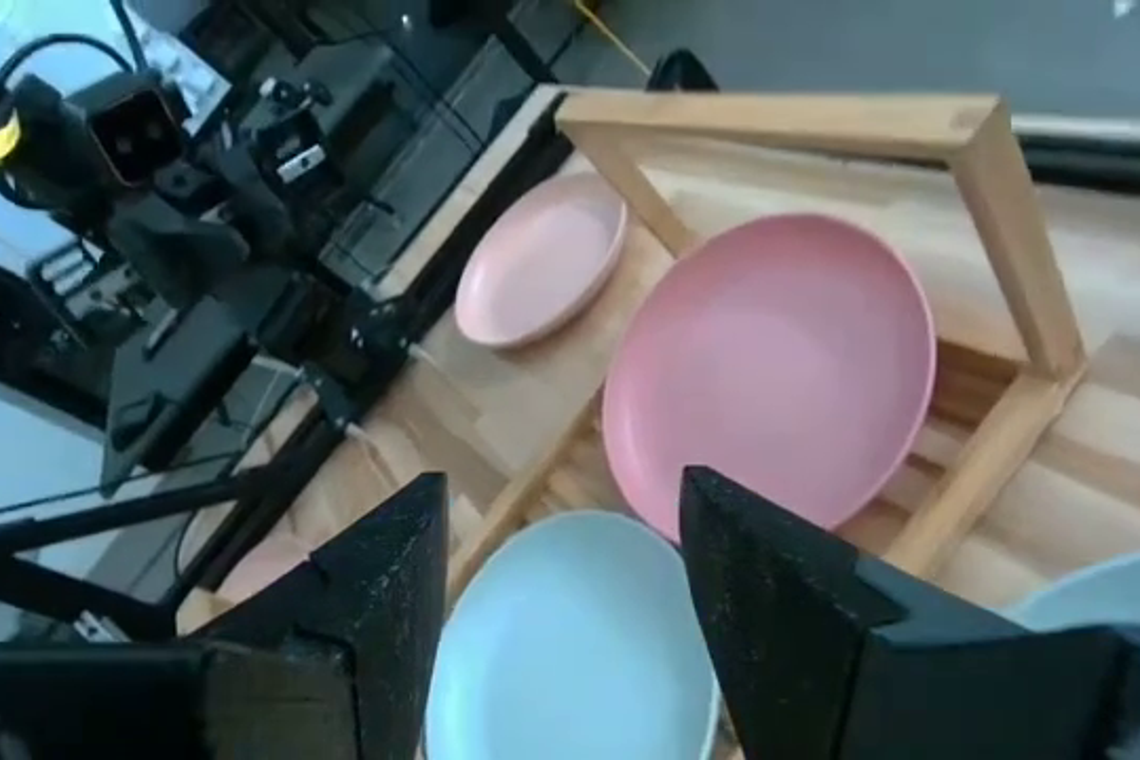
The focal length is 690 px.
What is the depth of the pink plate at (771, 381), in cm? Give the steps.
Real span ~ 18.4 cm
Edges: (606, 387), (935, 361)
Apparent span = sqrt((935 - 606)**2 + (387 - 361)**2) = 330 px
Depth = focal length * real span / apparent span = 690 * 18.4 / 330 = 38.5 cm
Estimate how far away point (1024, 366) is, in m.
0.30
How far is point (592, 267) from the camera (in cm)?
60.8
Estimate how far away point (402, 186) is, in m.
3.38
